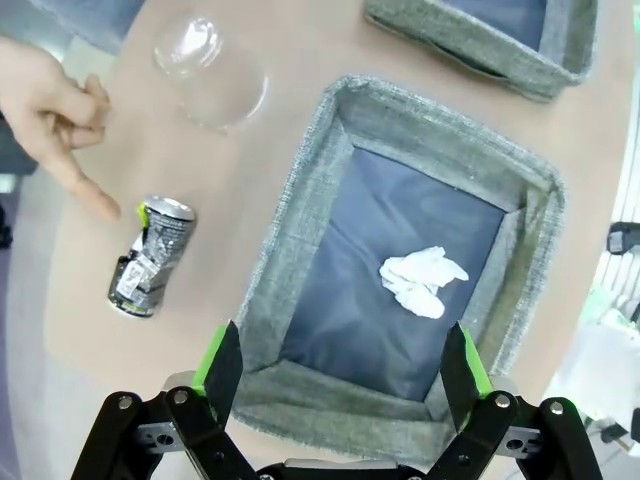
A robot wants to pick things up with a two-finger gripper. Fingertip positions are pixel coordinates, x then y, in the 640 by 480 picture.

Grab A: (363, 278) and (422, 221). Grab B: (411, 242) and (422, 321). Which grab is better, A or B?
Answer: B

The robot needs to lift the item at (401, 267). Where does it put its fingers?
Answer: [[393, 312], [445, 238]]

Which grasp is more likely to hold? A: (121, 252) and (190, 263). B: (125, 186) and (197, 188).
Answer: A

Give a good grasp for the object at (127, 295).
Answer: [[130, 240], [182, 271]]

